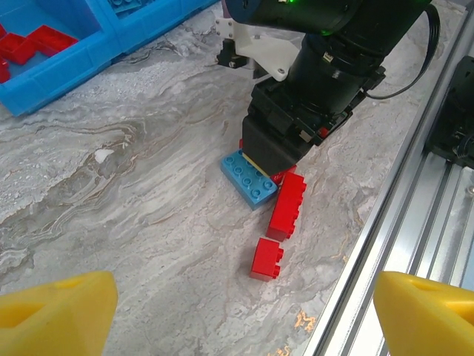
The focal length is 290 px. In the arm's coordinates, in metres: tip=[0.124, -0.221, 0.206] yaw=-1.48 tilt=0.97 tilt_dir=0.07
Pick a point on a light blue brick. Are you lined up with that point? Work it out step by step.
Light blue brick: at (249, 178)
Going straight down, the gripper lands at: (237, 325)
Error right in the image ≈ 0.012 m
Error up in the image ≈ 0.138 m
Image right, in the arm's axes = (cos(yaw), sin(yaw)) = (cos(-1.48), sin(-1.48)) = (0.091, -0.996)
Image up, in the arm's axes = (-sin(yaw), cos(yaw)) = (0.996, 0.091)
Move = error right · image right + error up · image up = 0.012 · (0.091, -0.996) + 0.138 · (0.996, 0.091) = (0.139, 0.001) m
Goal = tip + move = (0.124, -0.221) + (0.139, 0.001) = (0.263, -0.220) m
Distance to move = √(0.139² + 0.001²) = 0.139 m
Lined up (within 0.02 m)? 0.139 ≥ 0.02, so no
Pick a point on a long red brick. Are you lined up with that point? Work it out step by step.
Long red brick: at (287, 206)
Going straight down, the gripper lands at: (237, 325)
Error right in the image ≈ 0.047 m
Error up in the image ≈ 0.102 m
Image right, in the arm's axes = (cos(yaw), sin(yaw)) = (cos(-1.48), sin(-1.48)) = (0.091, -0.996)
Image up, in the arm's axes = (-sin(yaw), cos(yaw)) = (0.996, 0.091)
Move = error right · image right + error up · image up = 0.047 · (0.091, -0.996) + 0.102 · (0.996, 0.091) = (0.106, -0.038) m
Goal = tip + move = (0.124, -0.221) + (0.106, -0.038) = (0.230, -0.259) m
Distance to move = √(0.106² + (-0.038)²) = 0.113 m
Lined up (within 0.02 m)? 0.113 ≥ 0.02, so no
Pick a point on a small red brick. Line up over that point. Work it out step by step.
Small red brick: at (266, 258)
Going straight down, the gripper lands at: (237, 325)
Error right in the image ≈ 0.026 m
Error up in the image ≈ 0.052 m
Image right, in the arm's axes = (cos(yaw), sin(yaw)) = (cos(-1.48), sin(-1.48)) = (0.091, -0.996)
Image up, in the arm's axes = (-sin(yaw), cos(yaw)) = (0.996, 0.091)
Move = error right · image right + error up · image up = 0.026 · (0.091, -0.996) + 0.052 · (0.996, 0.091) = (0.054, -0.021) m
Goal = tip + move = (0.124, -0.221) + (0.054, -0.021) = (0.178, -0.242) m
Distance to move = √(0.054² + (-0.021)²) = 0.058 m
Lined up before moving (within 0.02 m)? 0.058 ≥ 0.02, so no
